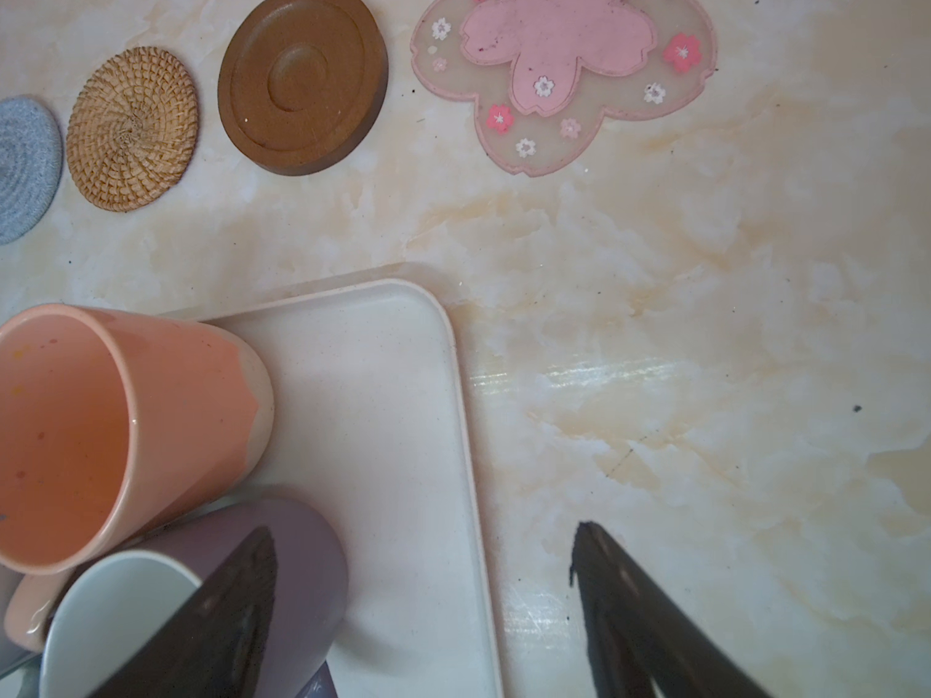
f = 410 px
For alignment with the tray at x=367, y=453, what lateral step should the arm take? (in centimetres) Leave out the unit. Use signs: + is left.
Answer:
2.9
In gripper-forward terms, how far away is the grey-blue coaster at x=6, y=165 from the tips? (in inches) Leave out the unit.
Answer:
9.9
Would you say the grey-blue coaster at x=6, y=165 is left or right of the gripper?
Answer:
left
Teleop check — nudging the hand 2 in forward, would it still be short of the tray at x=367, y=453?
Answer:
Yep
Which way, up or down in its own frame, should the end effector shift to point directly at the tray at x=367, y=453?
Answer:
down
